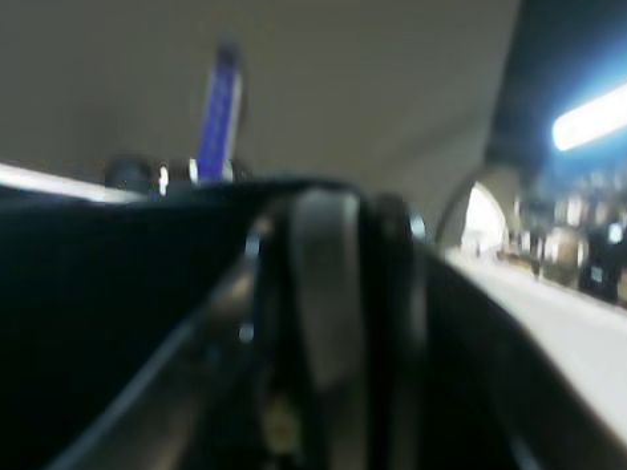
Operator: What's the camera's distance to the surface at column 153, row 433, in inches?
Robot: 2.9 inches
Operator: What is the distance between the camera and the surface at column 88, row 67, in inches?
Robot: 113.8 inches
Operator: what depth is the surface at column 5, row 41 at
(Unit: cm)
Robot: 285.0 centimetres
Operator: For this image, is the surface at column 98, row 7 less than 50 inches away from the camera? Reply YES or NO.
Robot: NO
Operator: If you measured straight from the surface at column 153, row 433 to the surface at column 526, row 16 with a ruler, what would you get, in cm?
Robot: 342.5 centimetres
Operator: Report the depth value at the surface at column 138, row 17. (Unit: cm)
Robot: 291.2 centimetres
